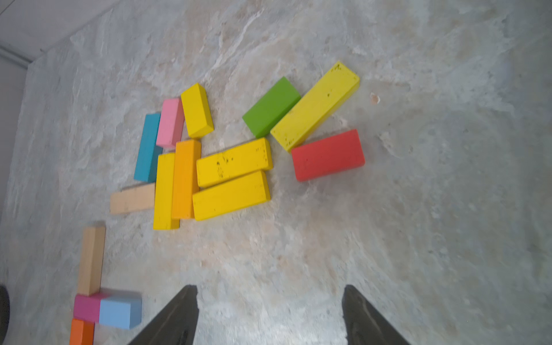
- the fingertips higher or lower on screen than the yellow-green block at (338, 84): Lower
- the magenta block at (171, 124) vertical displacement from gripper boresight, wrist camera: 3.8cm up
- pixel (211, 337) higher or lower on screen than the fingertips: Lower
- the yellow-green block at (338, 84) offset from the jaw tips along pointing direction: 14.0cm
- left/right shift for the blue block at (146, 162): 16.8cm left
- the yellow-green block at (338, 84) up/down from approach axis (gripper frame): 8.4cm up
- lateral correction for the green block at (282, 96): 1.4cm right
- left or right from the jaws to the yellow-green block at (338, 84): Right
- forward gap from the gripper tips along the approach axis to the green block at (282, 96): 15.5cm
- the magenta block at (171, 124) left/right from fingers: 13.0cm left
